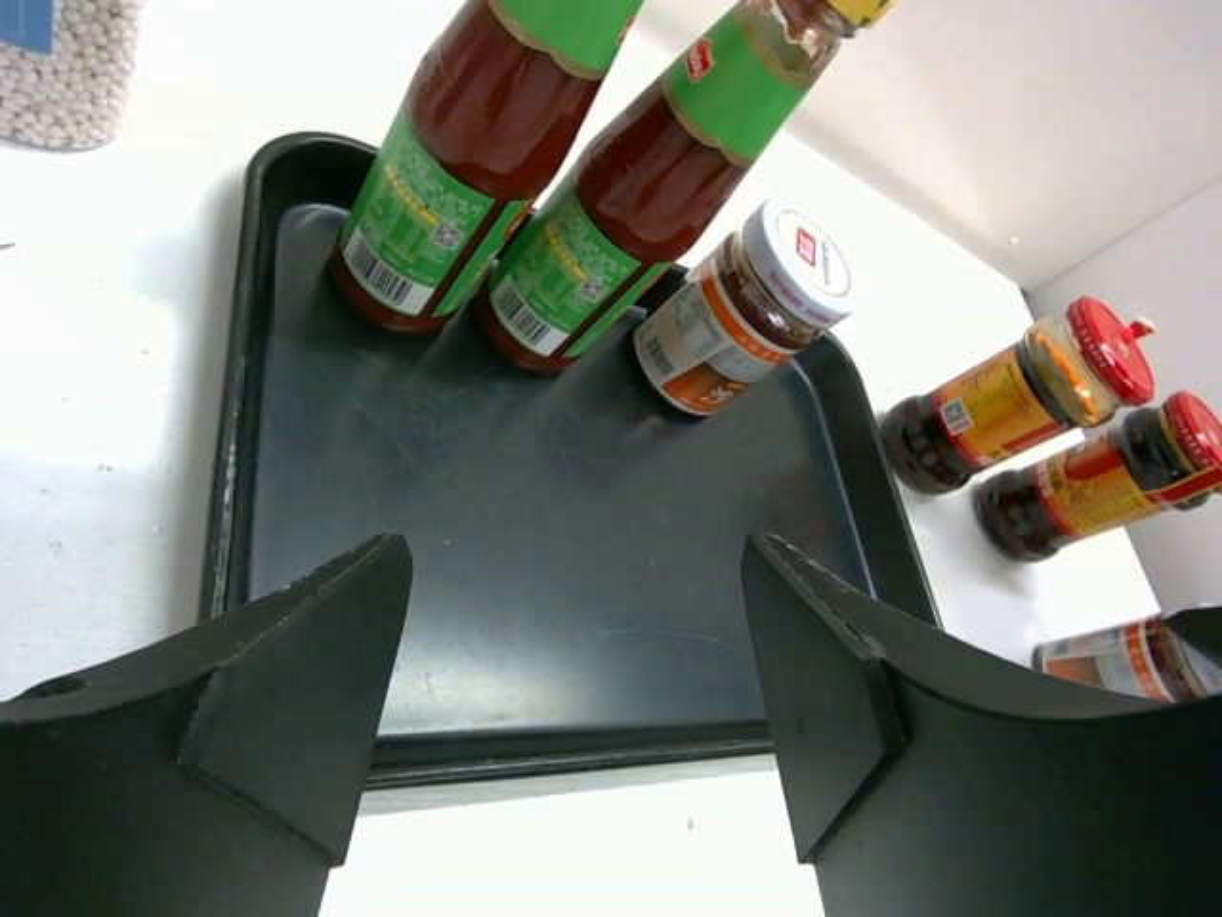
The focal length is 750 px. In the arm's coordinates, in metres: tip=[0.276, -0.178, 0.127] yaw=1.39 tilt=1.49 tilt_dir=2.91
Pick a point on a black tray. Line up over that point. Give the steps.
Black tray: pixel (575, 516)
Where the gripper would land: (366, 695)
Gap right in the image ≈ 0.071 m
Gap up in the image ≈ 0.084 m
Image right, in the arm's axes = (cos(yaw), sin(yaw)) = (cos(1.39), sin(1.39)) = (0.180, 0.984)
Image up, in the arm's axes = (-sin(yaw), cos(yaw)) = (-0.984, 0.180)
Move = gap right × image right + gap up × image up = 0.071 × (0.180, 0.984) + 0.084 × (-0.984, 0.180) = (-0.070, 0.085) m
Goal = tip + move = (0.276, -0.178) + (-0.070, 0.085) = (0.206, -0.093) m
Length of the move = √((-0.070)² + 0.085²) = 0.110 m
Lined up to begin with (within 0.02 m)? 0.110 ≥ 0.02, so no
